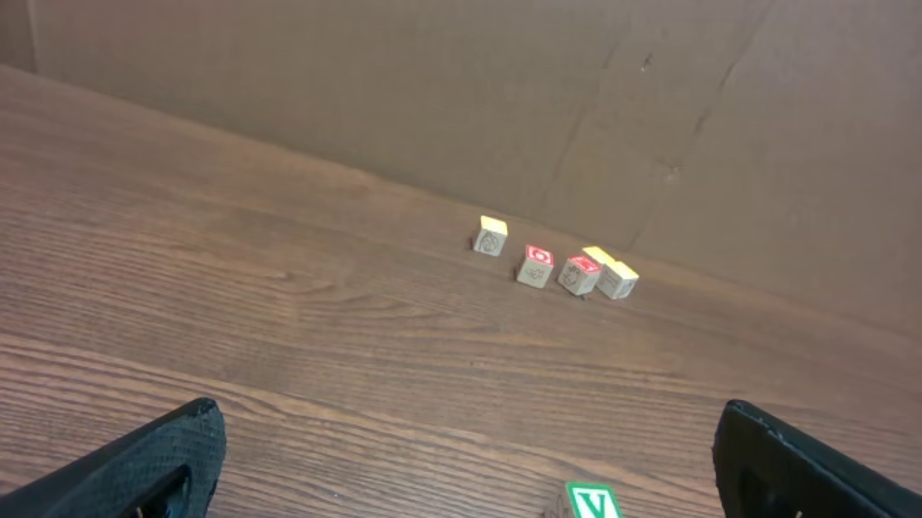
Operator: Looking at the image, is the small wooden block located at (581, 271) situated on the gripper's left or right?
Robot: right
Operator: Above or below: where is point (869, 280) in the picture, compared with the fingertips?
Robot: above
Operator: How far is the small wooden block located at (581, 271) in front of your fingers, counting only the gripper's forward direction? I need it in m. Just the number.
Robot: 0.369
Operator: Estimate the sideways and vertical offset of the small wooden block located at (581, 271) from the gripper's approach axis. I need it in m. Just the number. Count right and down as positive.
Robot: 0.125, 0.156
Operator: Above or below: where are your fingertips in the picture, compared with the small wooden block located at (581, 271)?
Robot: below
